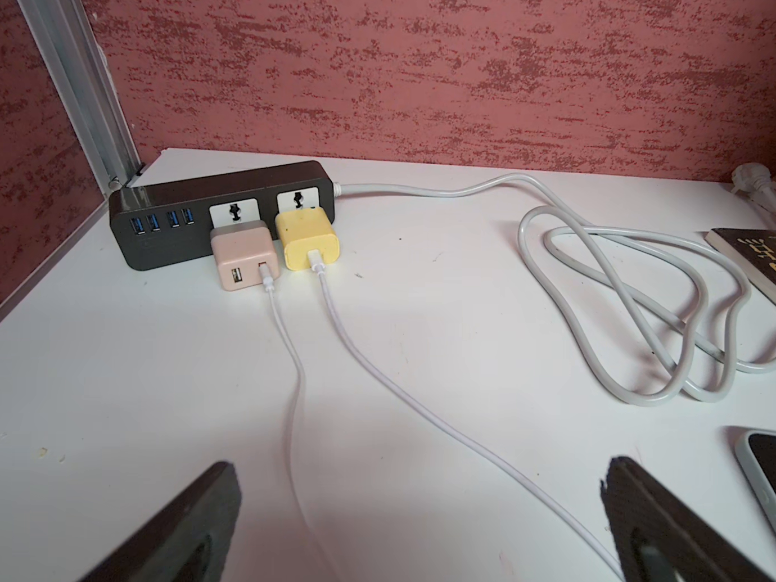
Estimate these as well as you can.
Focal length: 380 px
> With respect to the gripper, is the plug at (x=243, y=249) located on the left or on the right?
left
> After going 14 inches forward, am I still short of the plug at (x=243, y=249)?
Nope.
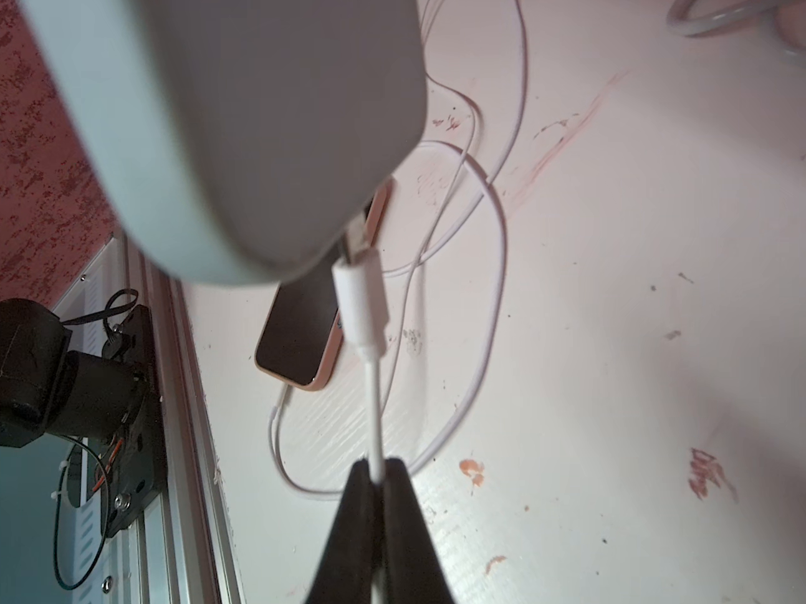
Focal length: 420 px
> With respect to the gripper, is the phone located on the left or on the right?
left
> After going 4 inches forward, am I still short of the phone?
Yep.
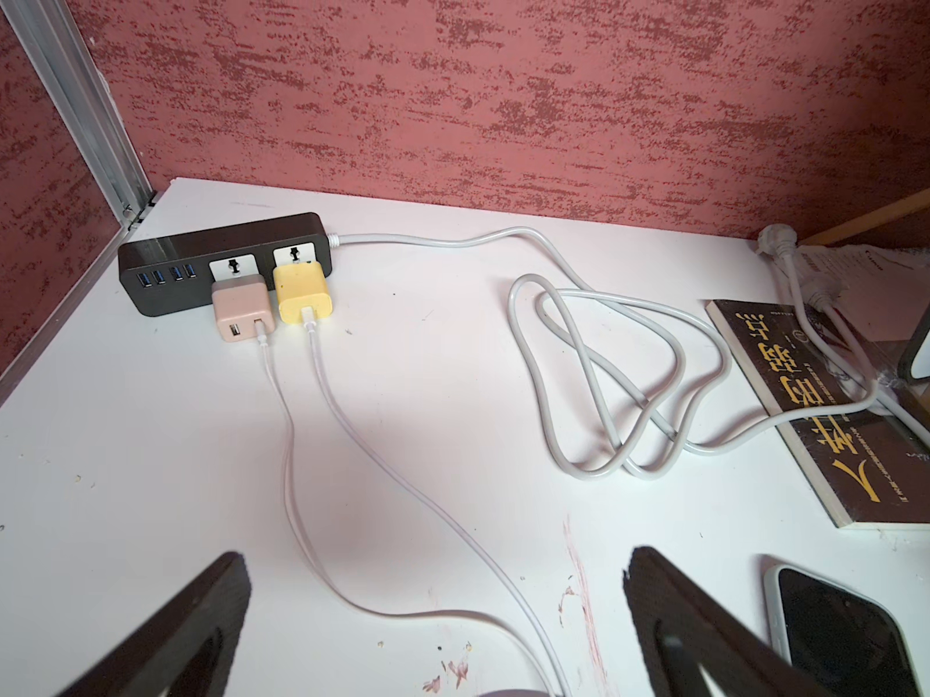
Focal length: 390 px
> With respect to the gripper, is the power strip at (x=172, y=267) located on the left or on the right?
left
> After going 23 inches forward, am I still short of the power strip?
Nope.
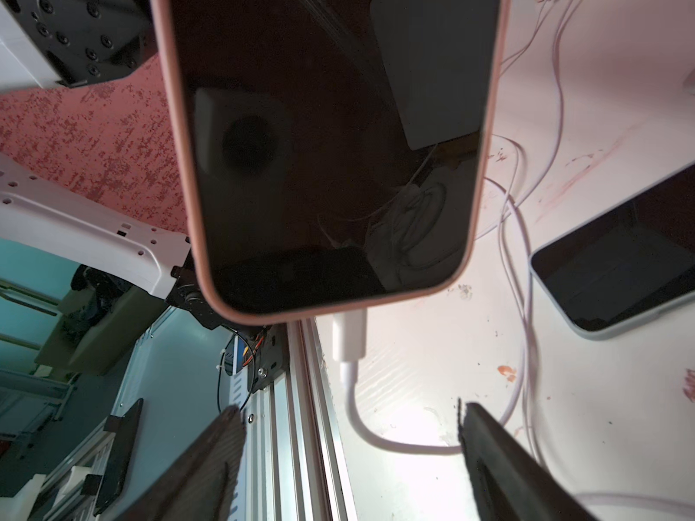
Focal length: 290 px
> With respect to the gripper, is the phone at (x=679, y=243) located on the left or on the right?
right
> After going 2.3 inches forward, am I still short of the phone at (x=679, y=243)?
Yep.
